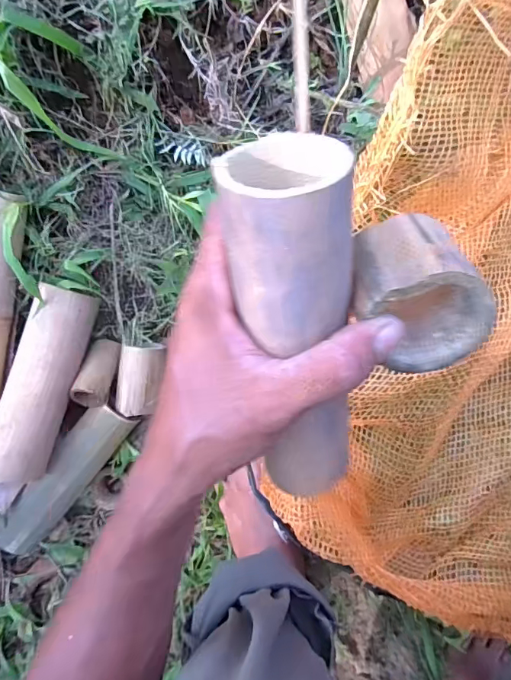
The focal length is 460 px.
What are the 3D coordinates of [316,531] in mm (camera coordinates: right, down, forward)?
(62, 183, 462)

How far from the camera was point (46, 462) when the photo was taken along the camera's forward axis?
54.0cm

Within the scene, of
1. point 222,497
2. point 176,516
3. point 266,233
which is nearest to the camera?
point 266,233

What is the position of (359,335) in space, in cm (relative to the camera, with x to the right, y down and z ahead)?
(4.6, -0.3, 19.7)

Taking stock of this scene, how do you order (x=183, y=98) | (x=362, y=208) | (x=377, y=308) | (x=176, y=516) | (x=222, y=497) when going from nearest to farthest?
(x=377, y=308) → (x=176, y=516) → (x=362, y=208) → (x=183, y=98) → (x=222, y=497)

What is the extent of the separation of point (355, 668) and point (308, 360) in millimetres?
584

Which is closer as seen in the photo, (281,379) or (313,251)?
(313,251)

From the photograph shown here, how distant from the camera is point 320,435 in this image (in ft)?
0.856

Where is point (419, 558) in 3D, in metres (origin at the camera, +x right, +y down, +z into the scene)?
(0.192, 0.251, 0.545)

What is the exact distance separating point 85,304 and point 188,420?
0.348 m

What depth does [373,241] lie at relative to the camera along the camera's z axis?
225 mm

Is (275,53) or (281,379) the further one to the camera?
(275,53)

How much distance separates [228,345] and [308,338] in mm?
37

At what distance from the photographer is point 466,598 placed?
0.469m

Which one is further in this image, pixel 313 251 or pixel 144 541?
pixel 144 541

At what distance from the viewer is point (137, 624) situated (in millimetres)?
281

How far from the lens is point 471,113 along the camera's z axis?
1.286 feet

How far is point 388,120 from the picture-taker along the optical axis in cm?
35.6

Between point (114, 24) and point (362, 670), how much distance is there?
0.764 meters

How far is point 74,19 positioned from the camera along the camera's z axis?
0.397 m

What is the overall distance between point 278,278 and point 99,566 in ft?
0.618

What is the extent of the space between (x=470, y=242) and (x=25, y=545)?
58.6cm

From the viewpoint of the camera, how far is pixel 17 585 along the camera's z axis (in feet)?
1.991
